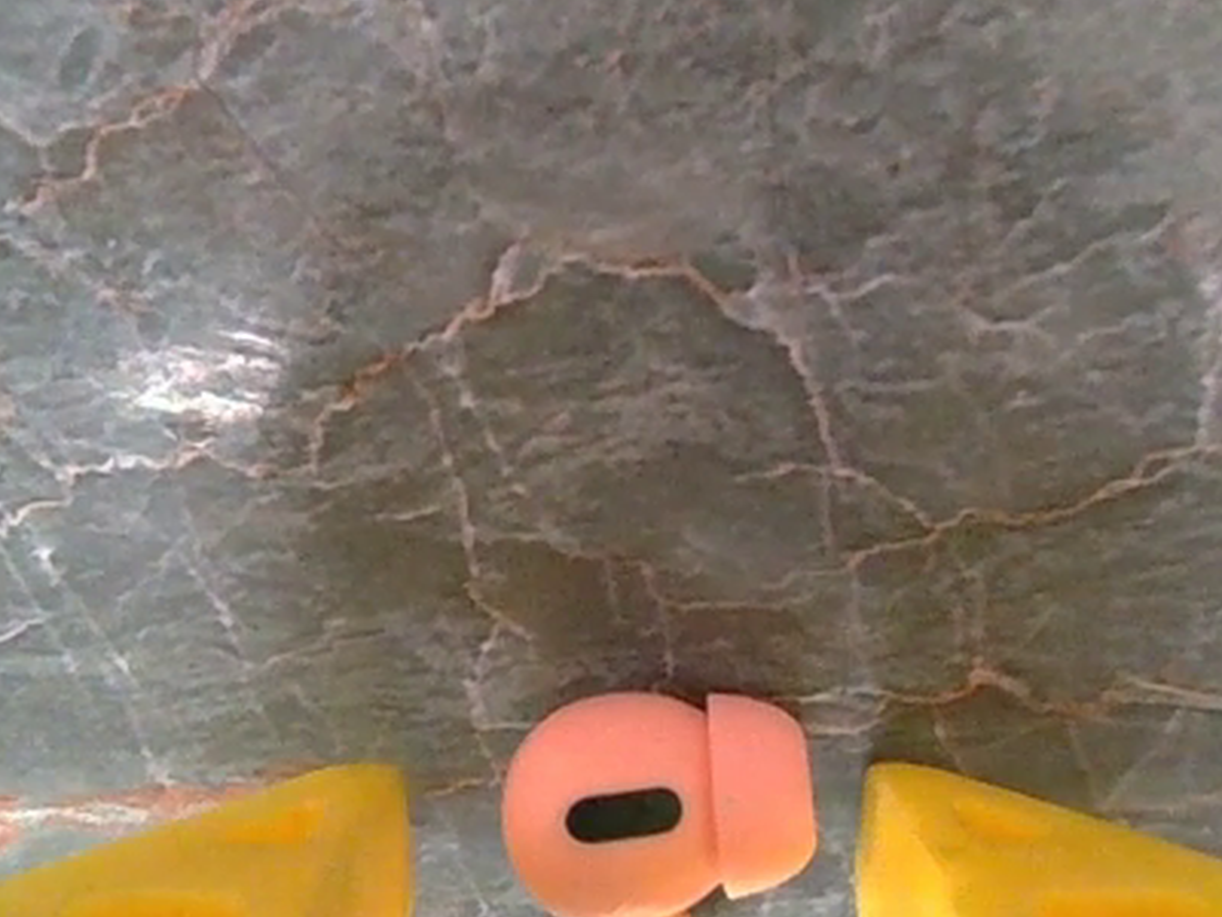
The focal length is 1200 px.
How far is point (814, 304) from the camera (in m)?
0.07
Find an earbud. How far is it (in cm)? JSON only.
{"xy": [649, 805], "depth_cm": 7.9}
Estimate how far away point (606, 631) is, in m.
0.09
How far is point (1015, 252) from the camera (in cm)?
7.0
